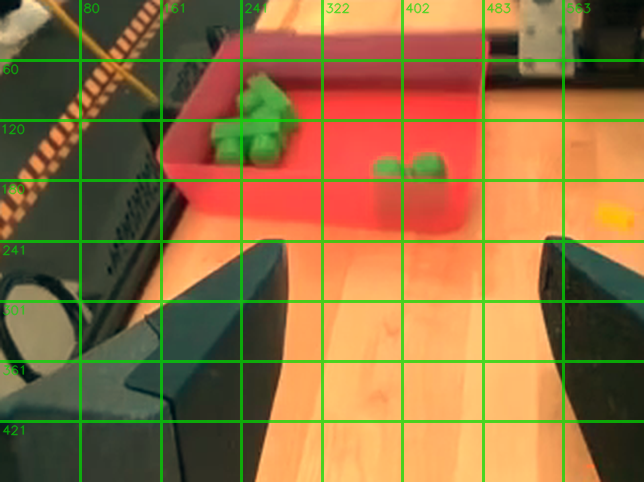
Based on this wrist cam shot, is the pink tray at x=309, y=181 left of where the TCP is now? yep
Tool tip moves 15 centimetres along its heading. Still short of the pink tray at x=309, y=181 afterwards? yep
